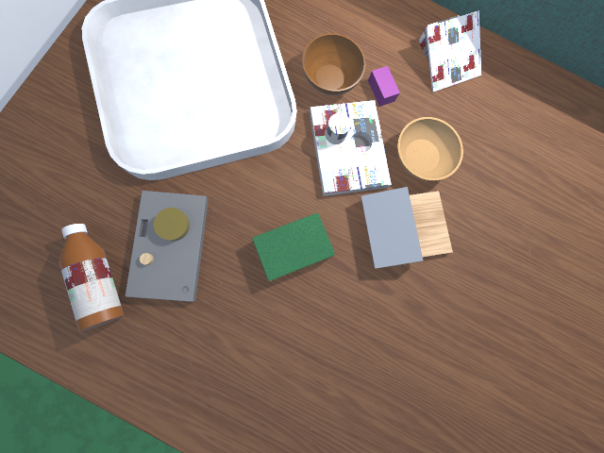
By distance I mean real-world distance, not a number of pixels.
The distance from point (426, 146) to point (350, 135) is 5 in.
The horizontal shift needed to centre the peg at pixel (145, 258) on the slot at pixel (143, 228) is 2 in.
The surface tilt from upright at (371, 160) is 90°.
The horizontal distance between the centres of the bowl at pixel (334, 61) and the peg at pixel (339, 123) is 4 in.
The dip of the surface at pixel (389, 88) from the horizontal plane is 0°.
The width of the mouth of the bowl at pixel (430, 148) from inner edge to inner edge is 4 in.
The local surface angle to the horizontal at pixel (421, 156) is 0°.
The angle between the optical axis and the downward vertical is 10°.
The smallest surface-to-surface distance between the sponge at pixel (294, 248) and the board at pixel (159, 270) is 3 in.
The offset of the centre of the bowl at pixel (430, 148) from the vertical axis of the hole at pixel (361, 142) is 4 in.
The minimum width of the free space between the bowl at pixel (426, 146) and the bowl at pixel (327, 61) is 4 in.
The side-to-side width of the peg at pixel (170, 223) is 2 in.
